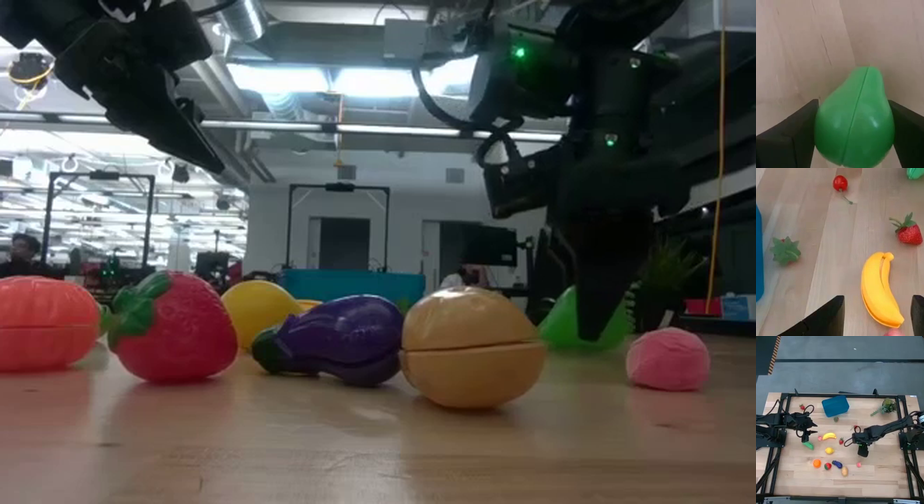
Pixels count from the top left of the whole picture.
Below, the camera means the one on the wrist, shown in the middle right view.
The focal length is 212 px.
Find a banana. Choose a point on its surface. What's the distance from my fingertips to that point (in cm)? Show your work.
Where the fingertips would meet: pixel (879, 305), depth ≈ 11.0 cm
Banana: pixel (879, 288), depth ≈ 23.7 cm
Forward = object depth − fingertip depth = 23.7 − 11.0 = 12.7 cm
Right of the fingertips ≈ 1.1 cm
Down from the fingertips ≈ 0.4 cm
Total distance = √(forward² + right² + down²) = √(12.7² + 1.1² + 0.4²) = 12.8 cm
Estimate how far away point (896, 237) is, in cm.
30.8
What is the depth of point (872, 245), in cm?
30.3
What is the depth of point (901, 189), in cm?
35.6
